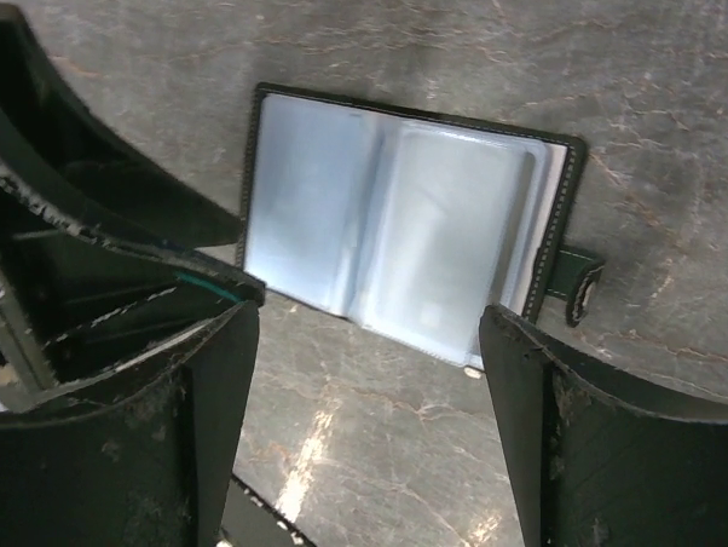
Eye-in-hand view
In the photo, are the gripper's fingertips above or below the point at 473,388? above
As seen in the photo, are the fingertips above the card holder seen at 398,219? no
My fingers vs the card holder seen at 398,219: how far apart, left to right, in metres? 0.014 metres to the right
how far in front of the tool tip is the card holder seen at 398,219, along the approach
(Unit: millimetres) 64 millimetres
